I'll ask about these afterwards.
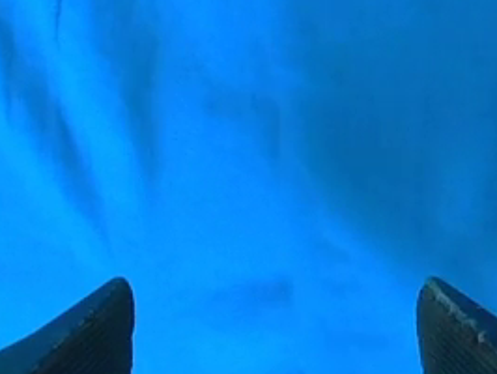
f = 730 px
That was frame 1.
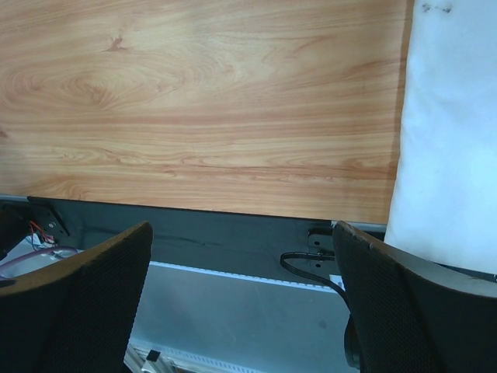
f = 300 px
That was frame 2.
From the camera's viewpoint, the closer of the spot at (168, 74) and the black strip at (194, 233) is the spot at (168, 74).
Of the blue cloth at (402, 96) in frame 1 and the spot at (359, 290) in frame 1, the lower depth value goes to the blue cloth at (402, 96) in frame 1.
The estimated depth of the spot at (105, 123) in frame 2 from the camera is 34.0 centimetres.
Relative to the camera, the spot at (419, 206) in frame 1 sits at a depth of 16.6 centimetres.
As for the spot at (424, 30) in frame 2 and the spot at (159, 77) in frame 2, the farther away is the spot at (159, 77) in frame 2.
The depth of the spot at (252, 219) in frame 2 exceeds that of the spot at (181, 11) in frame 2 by 12.6 centimetres.
